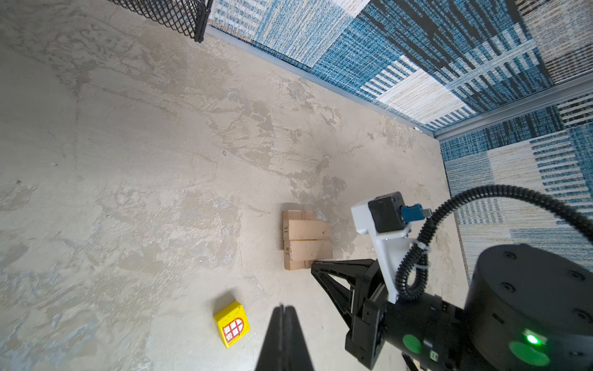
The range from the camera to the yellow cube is 8.7 inches.
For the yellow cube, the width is 1.2 inches.
